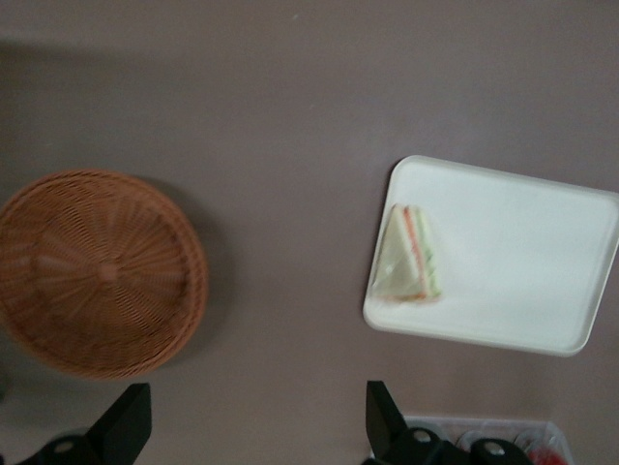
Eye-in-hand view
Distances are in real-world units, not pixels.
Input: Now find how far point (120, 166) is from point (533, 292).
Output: 660 millimetres
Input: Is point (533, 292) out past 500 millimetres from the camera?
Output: yes
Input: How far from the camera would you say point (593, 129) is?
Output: 568 millimetres
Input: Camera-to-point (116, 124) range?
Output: 527 millimetres
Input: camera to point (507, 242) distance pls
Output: 585 millimetres
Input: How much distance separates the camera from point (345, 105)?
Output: 542 millimetres
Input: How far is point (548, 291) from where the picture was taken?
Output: 600 millimetres
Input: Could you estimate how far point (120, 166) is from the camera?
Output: 534 millimetres
